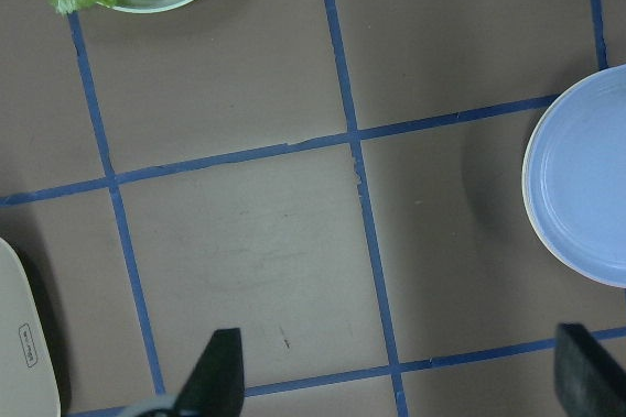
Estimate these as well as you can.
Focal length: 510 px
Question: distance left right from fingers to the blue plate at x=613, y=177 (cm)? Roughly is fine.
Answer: Looks like 23 cm right.

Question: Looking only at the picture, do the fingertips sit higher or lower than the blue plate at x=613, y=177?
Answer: The fingertips are lower in the picture.

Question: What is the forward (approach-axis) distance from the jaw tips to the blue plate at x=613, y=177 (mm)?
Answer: Something like 328 mm.

